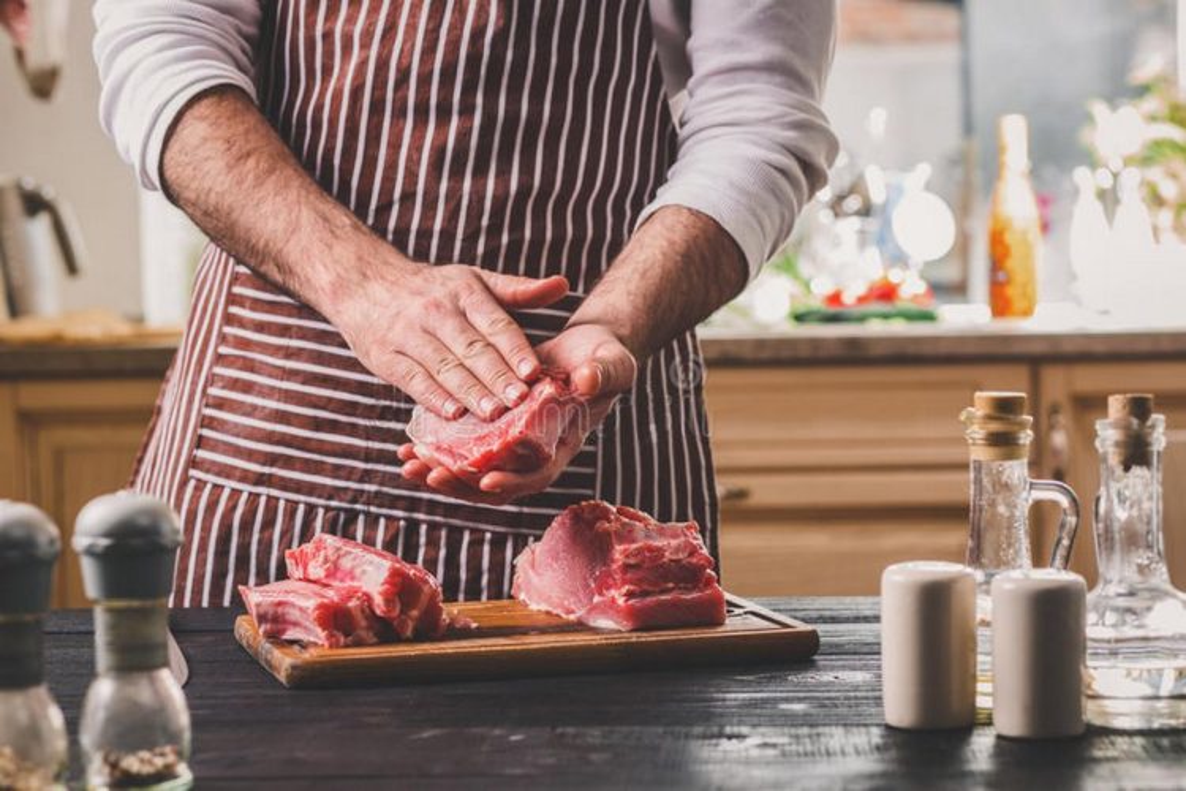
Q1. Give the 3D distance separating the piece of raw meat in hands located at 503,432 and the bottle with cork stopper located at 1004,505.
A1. About 31 centimetres.

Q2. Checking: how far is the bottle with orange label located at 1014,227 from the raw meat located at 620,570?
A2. About 156 centimetres.

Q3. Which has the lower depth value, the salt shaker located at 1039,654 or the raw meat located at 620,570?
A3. The salt shaker.

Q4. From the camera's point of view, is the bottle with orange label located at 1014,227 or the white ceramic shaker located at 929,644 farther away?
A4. The bottle with orange label.

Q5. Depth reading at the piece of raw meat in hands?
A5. About 155 centimetres.

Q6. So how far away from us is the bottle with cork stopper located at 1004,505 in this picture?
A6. About 139 centimetres.

